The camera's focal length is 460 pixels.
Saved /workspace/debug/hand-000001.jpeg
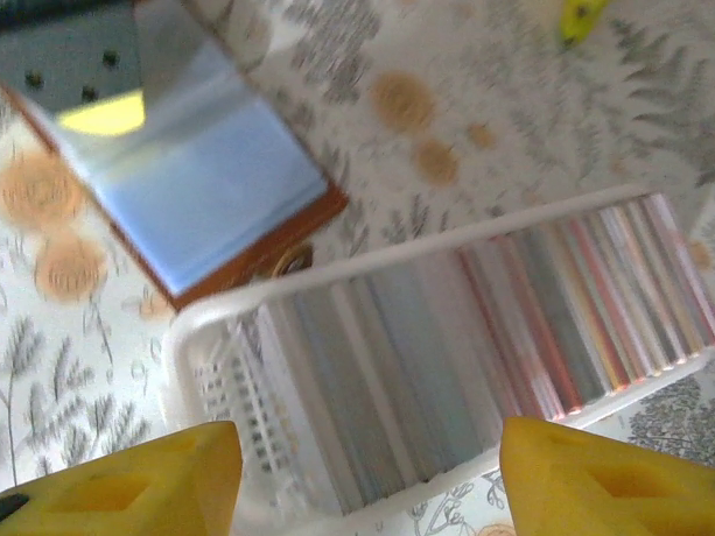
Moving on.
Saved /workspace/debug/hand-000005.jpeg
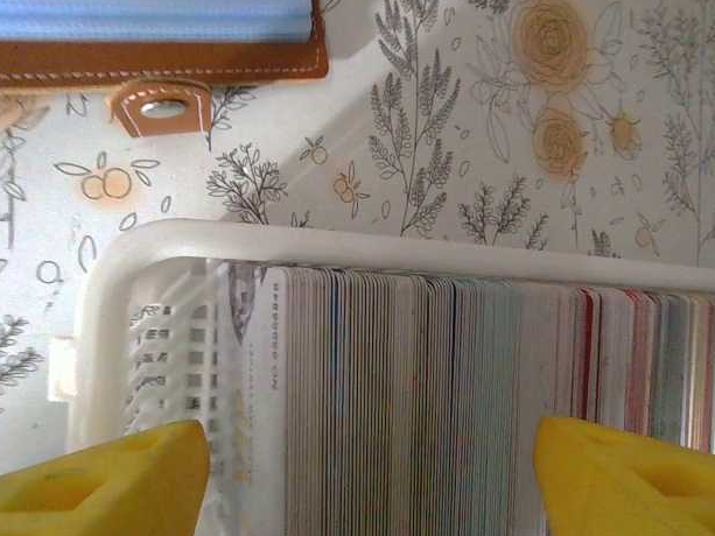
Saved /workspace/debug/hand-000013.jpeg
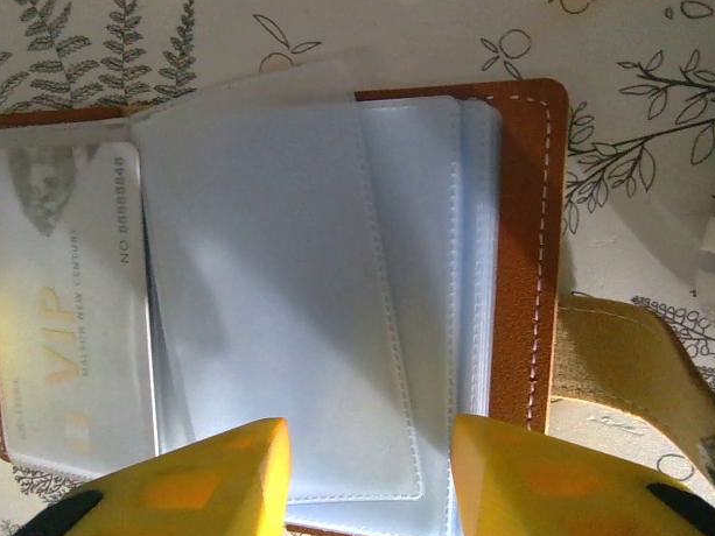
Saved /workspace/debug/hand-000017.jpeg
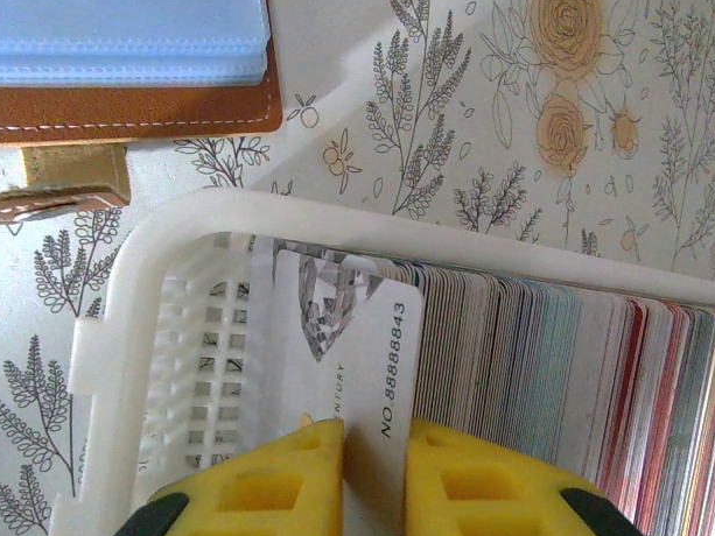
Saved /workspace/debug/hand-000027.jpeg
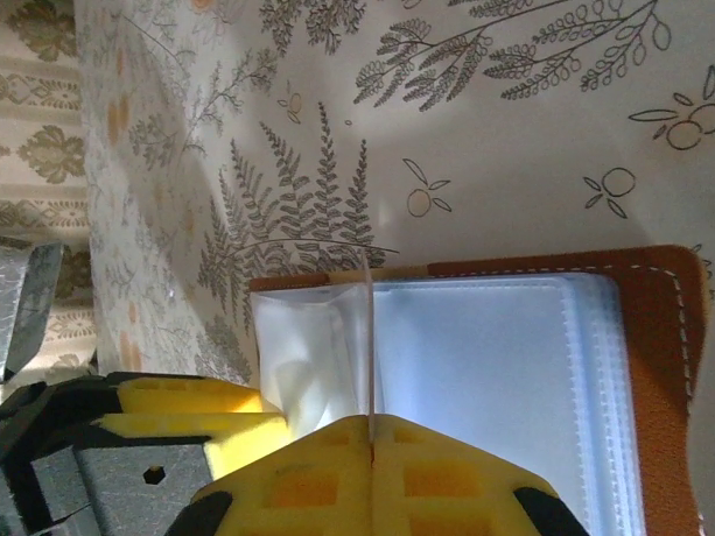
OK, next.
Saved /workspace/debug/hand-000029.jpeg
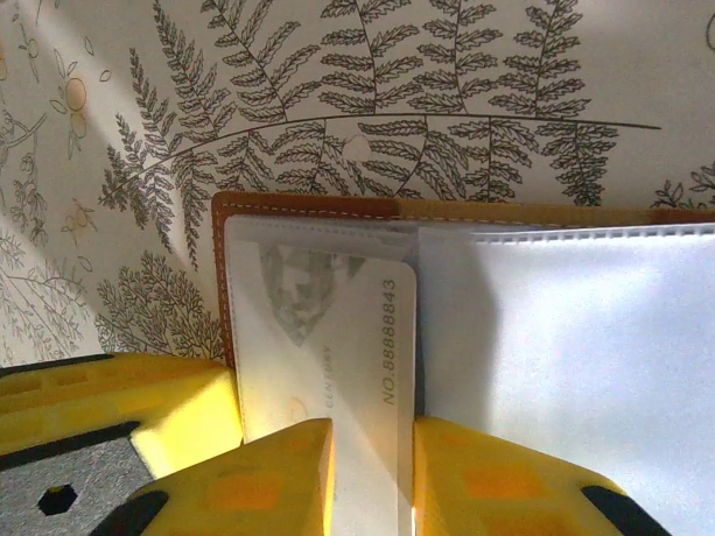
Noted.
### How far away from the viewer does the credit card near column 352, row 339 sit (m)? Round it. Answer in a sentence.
The estimated depth of the credit card near column 352, row 339 from the camera is 0.10m.

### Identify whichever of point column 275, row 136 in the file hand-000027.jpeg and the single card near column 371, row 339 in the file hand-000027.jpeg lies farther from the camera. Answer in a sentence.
Of point column 275, row 136 in the file hand-000027.jpeg and the single card near column 371, row 339 in the file hand-000027.jpeg, the camera is farther from point column 275, row 136 in the file hand-000027.jpeg.

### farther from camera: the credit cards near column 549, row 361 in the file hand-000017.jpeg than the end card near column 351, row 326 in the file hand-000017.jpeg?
yes

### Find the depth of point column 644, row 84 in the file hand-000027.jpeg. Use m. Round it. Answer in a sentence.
Point column 644, row 84 in the file hand-000027.jpeg sits 0.08m from the camera.

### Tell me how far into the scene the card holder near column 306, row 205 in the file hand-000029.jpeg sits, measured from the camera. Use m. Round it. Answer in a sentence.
The card holder near column 306, row 205 in the file hand-000029.jpeg is at a depth of 0.11m.

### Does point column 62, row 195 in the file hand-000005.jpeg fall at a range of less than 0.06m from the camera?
no

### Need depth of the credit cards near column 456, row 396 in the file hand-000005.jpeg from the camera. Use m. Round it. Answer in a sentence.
The range from the camera to the credit cards near column 456, row 396 in the file hand-000005.jpeg is 0.11m.

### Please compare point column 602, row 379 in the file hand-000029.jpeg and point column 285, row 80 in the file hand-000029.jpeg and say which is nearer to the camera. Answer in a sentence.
Comparing point column 602, row 379 in the file hand-000029.jpeg with point column 285, row 80 in the file hand-000029.jpeg, the nearer to the camera is point column 602, row 379 in the file hand-000029.jpeg.

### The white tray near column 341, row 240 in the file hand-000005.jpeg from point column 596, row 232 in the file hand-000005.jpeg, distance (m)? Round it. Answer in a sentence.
The vector from the white tray near column 341, row 240 in the file hand-000005.jpeg to point column 596, row 232 in the file hand-000005.jpeg has a length of 0.14m.

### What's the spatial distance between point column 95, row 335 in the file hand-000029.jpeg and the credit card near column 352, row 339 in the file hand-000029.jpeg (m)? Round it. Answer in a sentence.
Point column 95, row 335 in the file hand-000029.jpeg and the credit card near column 352, row 339 in the file hand-000029.jpeg sit about 0.14m from each other.

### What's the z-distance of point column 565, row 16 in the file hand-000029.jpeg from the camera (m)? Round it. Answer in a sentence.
The estimated depth of point column 565, row 16 in the file hand-000029.jpeg from the camera is 0.08m.

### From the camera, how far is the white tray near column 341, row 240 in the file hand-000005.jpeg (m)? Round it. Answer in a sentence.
The white tray near column 341, row 240 in the file hand-000005.jpeg sits 0.12m from the camera.

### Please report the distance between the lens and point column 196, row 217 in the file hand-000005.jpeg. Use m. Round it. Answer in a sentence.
In camera coordinates, point column 196, row 217 in the file hand-000005.jpeg has a depth of 0.15m.

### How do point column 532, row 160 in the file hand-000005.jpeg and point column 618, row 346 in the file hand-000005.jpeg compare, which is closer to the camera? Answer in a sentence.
Checking point column 532, row 160 in the file hand-000005.jpeg against point column 618, row 346 in the file hand-000005.jpeg, the one with less depth is point column 618, row 346 in the file hand-000005.jpeg.

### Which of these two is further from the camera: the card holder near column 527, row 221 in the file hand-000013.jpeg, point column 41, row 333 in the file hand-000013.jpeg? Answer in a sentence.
Checking the card holder near column 527, row 221 in the file hand-000013.jpeg against point column 41, row 333 in the file hand-000013.jpeg, the farther from the camera turns out to be point column 41, row 333 in the file hand-000013.jpeg.

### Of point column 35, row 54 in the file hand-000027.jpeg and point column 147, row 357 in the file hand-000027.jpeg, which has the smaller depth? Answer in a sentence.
Of point column 35, row 54 in the file hand-000027.jpeg and point column 147, row 357 in the file hand-000027.jpeg, the lower depth value goes to point column 147, row 357 in the file hand-000027.jpeg.

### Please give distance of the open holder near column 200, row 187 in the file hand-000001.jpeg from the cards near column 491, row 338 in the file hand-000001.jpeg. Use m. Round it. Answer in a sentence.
As the crow flies, the open holder near column 200, row 187 in the file hand-000001.jpeg to the cards near column 491, row 338 in the file hand-000001.jpeg is 0.16m.

